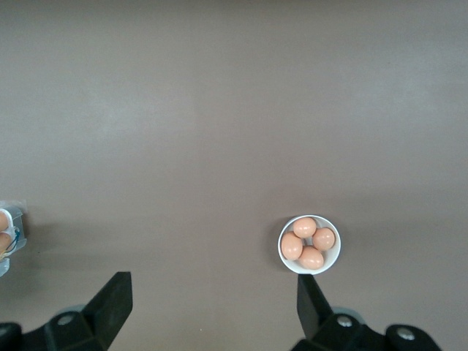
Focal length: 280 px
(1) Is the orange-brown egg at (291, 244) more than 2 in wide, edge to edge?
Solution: No.
